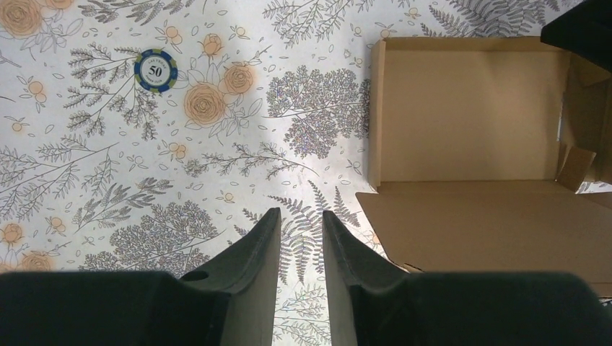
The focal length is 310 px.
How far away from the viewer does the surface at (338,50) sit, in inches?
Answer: The depth of the surface at (338,50) is 11.7 in.
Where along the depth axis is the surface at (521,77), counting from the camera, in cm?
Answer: The depth of the surface at (521,77) is 30.7 cm.
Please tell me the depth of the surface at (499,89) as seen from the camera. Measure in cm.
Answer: Seen from the camera, the surface at (499,89) lies at a depth of 30.8 cm.
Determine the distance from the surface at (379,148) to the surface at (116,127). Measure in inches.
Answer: The surface at (379,148) and the surface at (116,127) sit about 10.0 in from each other.
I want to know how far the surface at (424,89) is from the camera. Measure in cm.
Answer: The surface at (424,89) has a depth from the camera of 30.5 cm.
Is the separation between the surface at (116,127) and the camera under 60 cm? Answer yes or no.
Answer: yes
